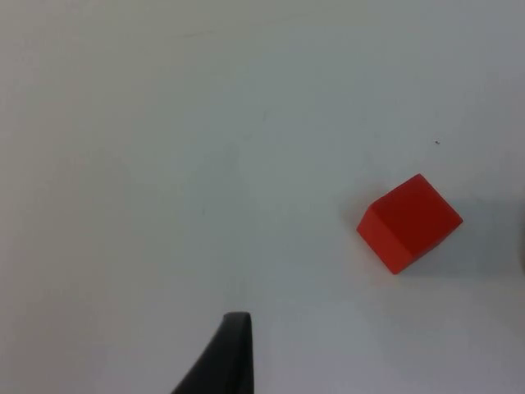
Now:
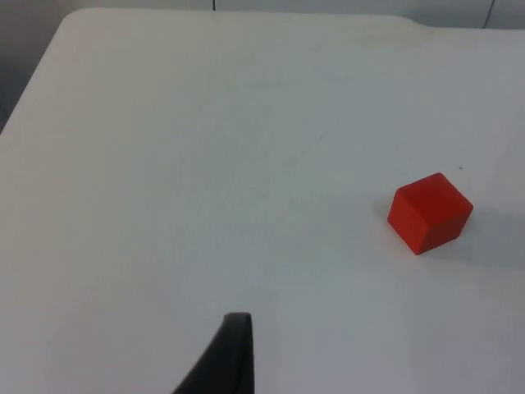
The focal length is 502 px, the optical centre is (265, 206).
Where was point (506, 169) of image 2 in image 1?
[489, 138]
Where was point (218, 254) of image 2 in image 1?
[156, 305]
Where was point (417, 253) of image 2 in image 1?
[395, 272]
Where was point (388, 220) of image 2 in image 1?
[358, 230]
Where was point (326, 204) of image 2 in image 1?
[282, 214]
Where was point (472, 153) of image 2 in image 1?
[449, 118]
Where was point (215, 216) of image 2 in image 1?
[146, 249]
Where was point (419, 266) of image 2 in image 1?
[398, 288]
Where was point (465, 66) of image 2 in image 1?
out of view
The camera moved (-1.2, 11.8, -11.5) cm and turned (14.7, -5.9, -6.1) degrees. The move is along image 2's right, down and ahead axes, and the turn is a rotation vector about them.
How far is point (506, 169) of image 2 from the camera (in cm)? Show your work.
In image 1: (489, 138)
Lens distortion: small
Corrected for the turn = (489, 138) rotated by (-14.7, 5.9, 6.1) degrees = (555, 296)
Disparity in y = 296 - 169 = 127 px
Pixels from centre = 296 - 206 = 90 px
Depth = (focal length * move down - pixels from centre * move ahead) / disparity = (502 * 11.8 - 90 * (-11.5)) / 127 = (5923.6 - (-1035)) / 127 = 6958.6 / 127 = 54.8 cm
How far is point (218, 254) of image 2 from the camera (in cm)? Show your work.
In image 1: (156, 305)
Lens distortion: small
Corrected for the turn = (156, 305) rotated by (-14.7, 5.9, 6.1) degrees = (185, 435)
Disparity in y = 435 - 254 = 181 px
Pixels from centre = 435 - 206 = 229 px
Depth = (focal length * move down - pixels from centre * move ahead) / disparity = (502 * 11.8 - 229 * (-11.5)) / 181 = (5923.6 - (-2633.5)) / 181 = 8557.1 / 181 = 47.3 cm
